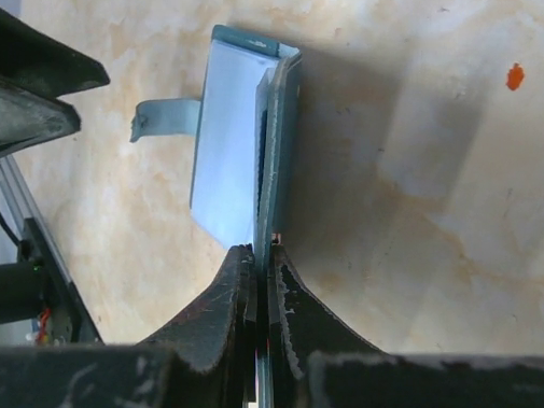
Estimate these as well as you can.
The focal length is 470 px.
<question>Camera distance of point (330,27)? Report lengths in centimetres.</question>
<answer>18.6</answer>
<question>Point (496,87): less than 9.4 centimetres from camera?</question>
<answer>no</answer>
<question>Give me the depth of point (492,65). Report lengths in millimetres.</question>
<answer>137</answer>
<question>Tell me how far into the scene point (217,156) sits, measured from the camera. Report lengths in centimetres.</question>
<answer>23.0</answer>
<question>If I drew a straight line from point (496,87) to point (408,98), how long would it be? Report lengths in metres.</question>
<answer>0.030</answer>
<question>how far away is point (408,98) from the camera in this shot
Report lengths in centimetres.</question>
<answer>16.0</answer>
